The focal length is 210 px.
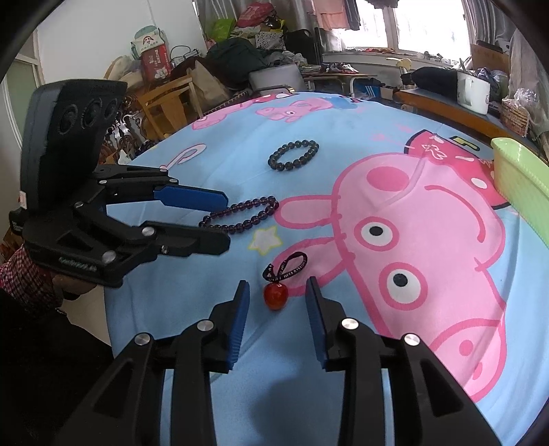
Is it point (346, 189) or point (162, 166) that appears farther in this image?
point (162, 166)

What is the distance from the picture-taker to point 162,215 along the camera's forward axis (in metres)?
0.220

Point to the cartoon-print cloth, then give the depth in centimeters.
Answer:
(343, 130), 27.6 centimeters

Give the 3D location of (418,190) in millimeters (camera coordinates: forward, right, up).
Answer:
(162, 133, 40)

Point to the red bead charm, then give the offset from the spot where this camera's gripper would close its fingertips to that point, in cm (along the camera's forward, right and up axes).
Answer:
[275, 297], offset (-1.1, -0.2, 0.0)

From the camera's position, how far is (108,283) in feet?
0.246

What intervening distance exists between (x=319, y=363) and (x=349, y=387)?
0.162ft

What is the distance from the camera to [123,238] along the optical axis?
8.7 cm

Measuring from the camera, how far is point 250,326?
117mm

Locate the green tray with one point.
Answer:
[522, 172]

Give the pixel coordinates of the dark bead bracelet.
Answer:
(293, 154)

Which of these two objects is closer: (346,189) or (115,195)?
(115,195)

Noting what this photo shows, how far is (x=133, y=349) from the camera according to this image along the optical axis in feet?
0.181

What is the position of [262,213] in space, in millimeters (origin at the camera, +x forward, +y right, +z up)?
(176, -12, 17)

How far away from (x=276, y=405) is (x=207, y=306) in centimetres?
8.0

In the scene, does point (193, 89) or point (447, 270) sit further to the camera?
point (193, 89)

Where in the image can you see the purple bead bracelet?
[240, 214]

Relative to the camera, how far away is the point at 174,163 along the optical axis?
32.4 centimetres

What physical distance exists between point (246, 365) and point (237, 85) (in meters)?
1.876

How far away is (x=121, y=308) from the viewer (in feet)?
0.470

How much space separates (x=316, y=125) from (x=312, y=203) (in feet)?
0.652

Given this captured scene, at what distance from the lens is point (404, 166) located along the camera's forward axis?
0.191 m
